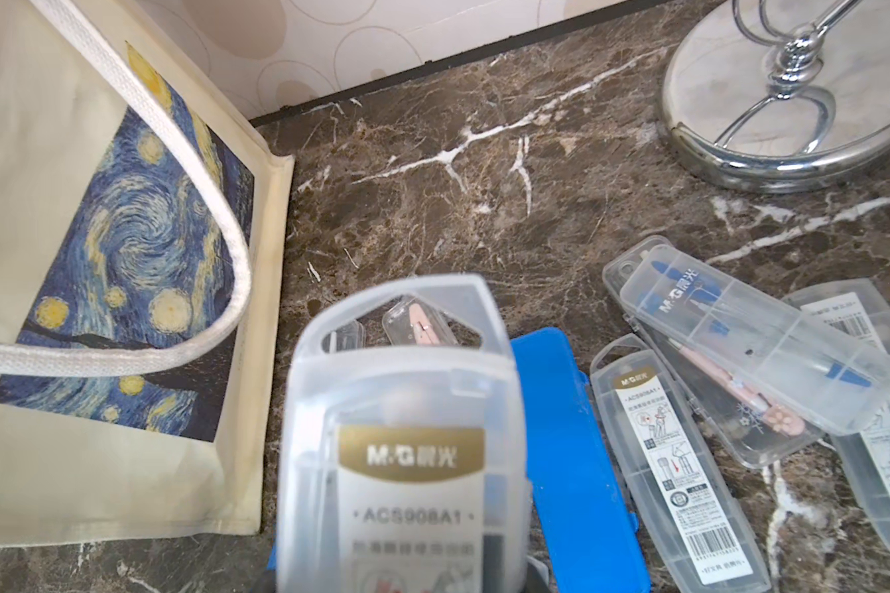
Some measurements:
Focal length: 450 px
[request] When you look at this photo, can you tell me which of the two, the translucent labelled case at pixel x=812, y=367 or the chrome hook stand, is positioned farther away from the camera that took it?
[reply] The chrome hook stand.
[request] How far is the translucent labelled case at pixel x=812, y=367 located from the chrome hook stand at pixel x=786, y=111? A rough figure will do.
[reply] 6 inches.
[request] Does the translucent labelled case at pixel x=812, y=367 have a width larger than 0.7 inches?
[reply] Yes.
